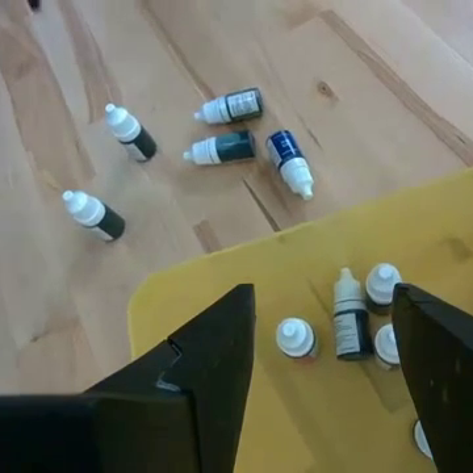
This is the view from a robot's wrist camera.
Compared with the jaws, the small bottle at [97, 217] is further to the left in the image.
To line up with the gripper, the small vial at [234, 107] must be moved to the right in this image.
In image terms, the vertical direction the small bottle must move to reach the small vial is up.
